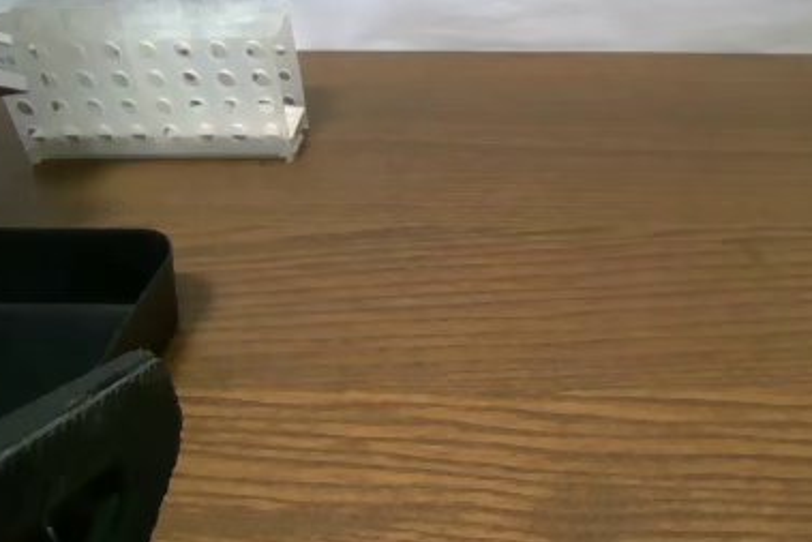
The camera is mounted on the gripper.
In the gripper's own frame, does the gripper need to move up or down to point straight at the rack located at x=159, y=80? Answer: down
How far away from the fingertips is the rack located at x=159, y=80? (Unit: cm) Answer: ~42.6 cm
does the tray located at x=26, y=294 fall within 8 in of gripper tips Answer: no
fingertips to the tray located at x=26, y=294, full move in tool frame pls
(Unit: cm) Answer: left by 24.6 cm, down by 14.0 cm, forward by 20.1 cm
